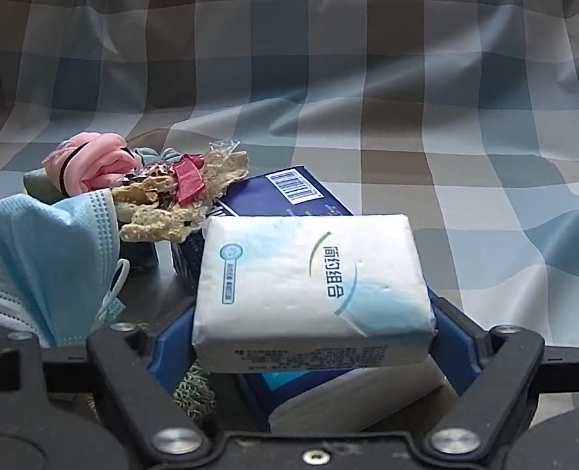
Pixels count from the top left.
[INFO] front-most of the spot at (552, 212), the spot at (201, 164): The spot at (201, 164)
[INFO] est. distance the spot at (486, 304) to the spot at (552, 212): 4.9 inches
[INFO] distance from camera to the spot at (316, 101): 18.8 inches
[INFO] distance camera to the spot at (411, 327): 4.8 inches
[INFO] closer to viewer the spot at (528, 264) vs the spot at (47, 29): The spot at (528, 264)
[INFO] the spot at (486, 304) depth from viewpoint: 10.9 inches
